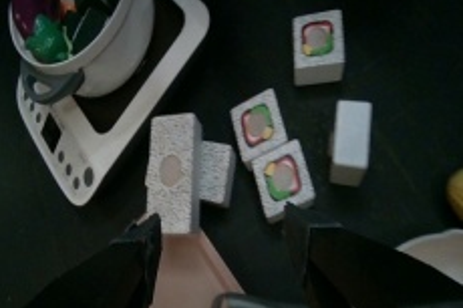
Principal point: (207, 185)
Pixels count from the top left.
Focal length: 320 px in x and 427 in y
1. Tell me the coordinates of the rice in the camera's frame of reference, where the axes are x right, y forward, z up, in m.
-0.026, 0.250, 0.006
